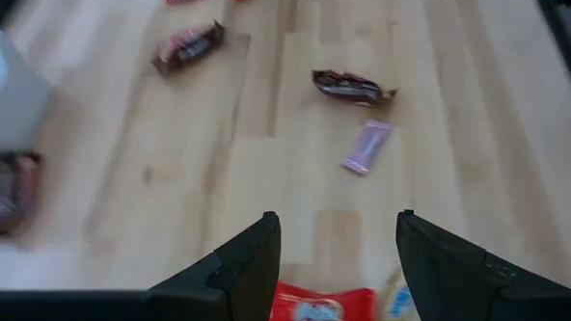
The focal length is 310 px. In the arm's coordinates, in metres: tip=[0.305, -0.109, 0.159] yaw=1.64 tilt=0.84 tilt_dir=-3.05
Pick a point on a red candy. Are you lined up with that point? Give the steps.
Red candy: at (323, 310)
Going straight down, the gripper lands at: (330, 289)
Gap right in the image ≈ -0.006 m
Gap up in the image ≈ -0.017 m
Image right, in the arm's axes = (cos(yaw), sin(yaw)) = (cos(1.64), sin(1.64)) = (-0.069, 0.998)
Image up, in the arm's axes = (-sin(yaw), cos(yaw)) = (-0.998, -0.069)
Move = gap right × image right + gap up × image up = -0.006 × (-0.069, 0.998) + (-0.017) × (-0.998, -0.069) = (0.017, -0.005) m
Target = tip + move = (0.305, -0.109) + (0.017, -0.005) = (0.322, -0.114) m
Distance to move = √(0.017² + (-0.005)²) = 0.018 m
Lined up (within 0.02 m)? 0.018 < 0.02, so yes
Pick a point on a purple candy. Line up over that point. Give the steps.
Purple candy: at (367, 147)
Going straight down, the gripper lands at: (330, 289)
Gap right in the image ≈ 0.040 m
Gap up in the image ≈ 0.130 m
Image right, in the arm's axes = (cos(yaw), sin(yaw)) = (cos(1.64), sin(1.64)) = (-0.069, 0.998)
Image up, in the arm's axes = (-sin(yaw), cos(yaw)) = (-0.998, -0.069)
Move = gap right × image right + gap up × image up = 0.040 × (-0.069, 0.998) + 0.130 × (-0.998, -0.069) = (-0.133, 0.031) m
Target = tip + move = (0.305, -0.109) + (-0.133, 0.031) = (0.172, -0.078) m
Distance to move = √((-0.133)² + 0.031²) = 0.137 m
Lined up already (within 0.02 m)? 0.137 ≥ 0.02, so no
